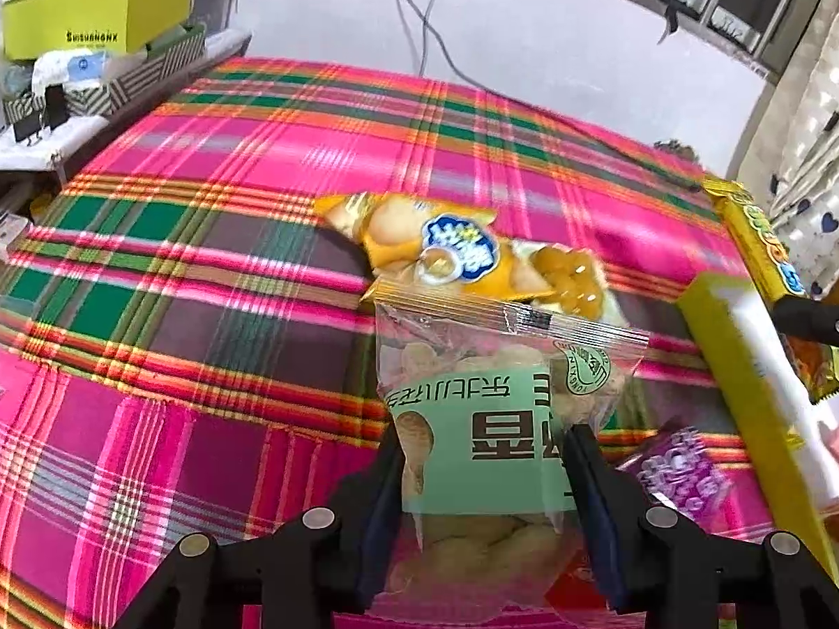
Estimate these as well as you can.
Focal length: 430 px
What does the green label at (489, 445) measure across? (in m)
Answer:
0.034 m.
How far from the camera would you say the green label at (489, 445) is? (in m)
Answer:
0.093 m.
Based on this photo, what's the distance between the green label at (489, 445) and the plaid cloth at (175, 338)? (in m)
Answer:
0.171 m.
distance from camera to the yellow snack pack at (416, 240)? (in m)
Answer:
0.191 m.
